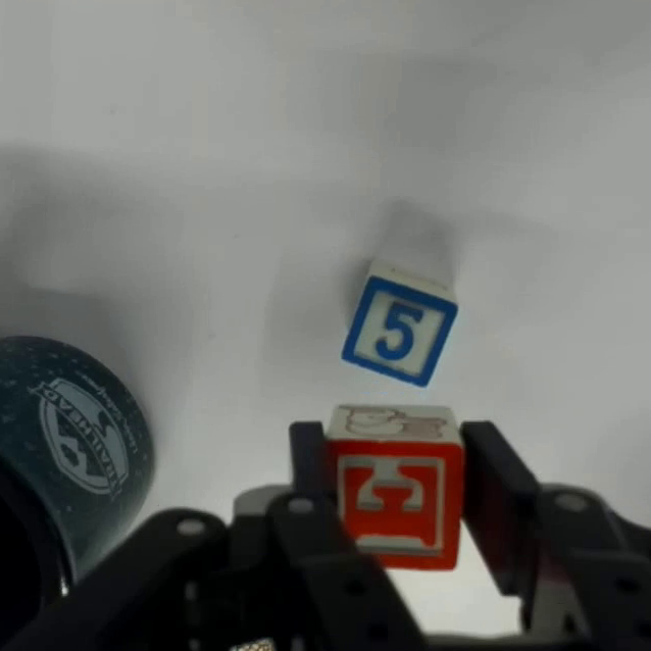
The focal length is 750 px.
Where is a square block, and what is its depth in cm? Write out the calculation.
Position in the image: (404, 317)
Opposite edges: (382, 373), (418, 277)
Size in the image = √((418 - 382)² + (373 - 277)²) = 103 px
Actual size ≈ 3.2 cm
Depth = focal length · actual size / size in the image = 750 · 3.2 / 103 = 23.3 cm
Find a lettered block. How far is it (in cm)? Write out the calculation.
Position in the image: (395, 450)
Opposite edges: (393, 566), (395, 406)
Size in the image = √((395 - 393)² + (566 - 406)²) = 160 px
Actual size ≈ 3.7 cm
Depth = focal length · actual size / size in the image = 750 · 3.7 / 160 = 17.3 cm
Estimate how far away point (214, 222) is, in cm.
26.8
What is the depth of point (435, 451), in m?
0.16
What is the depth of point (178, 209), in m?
0.27
